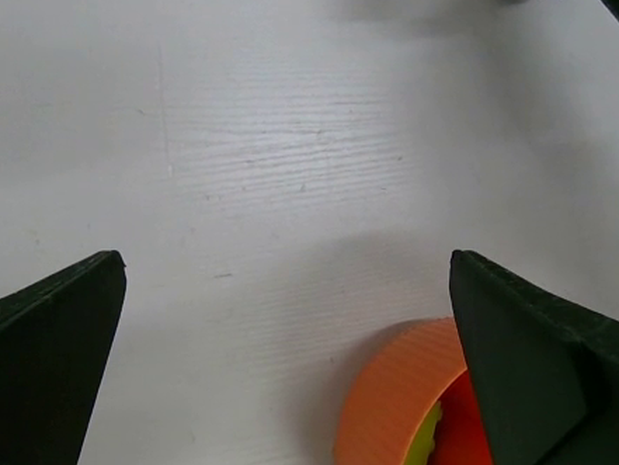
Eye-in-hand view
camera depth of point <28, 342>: 0.101 m
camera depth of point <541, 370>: 0.096 m
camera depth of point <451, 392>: 0.278 m
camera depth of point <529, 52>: 0.365 m
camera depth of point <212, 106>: 0.301 m
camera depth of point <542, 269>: 0.368 m
